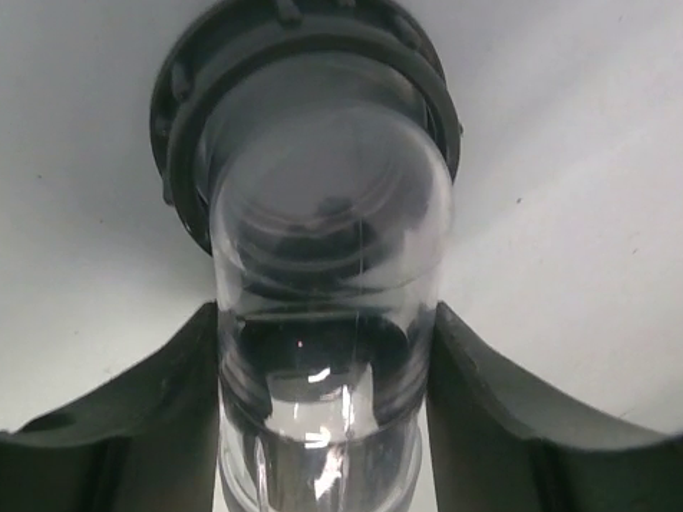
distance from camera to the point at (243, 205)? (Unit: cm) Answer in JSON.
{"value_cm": 10.8}

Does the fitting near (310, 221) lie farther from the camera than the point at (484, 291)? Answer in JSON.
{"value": false}

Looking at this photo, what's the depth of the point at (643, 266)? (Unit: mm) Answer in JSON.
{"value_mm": 185}

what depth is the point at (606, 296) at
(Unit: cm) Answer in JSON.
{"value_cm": 19.2}

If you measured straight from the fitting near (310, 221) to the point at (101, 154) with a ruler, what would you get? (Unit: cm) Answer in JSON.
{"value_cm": 4.9}

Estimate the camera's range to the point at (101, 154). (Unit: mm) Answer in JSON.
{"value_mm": 120}

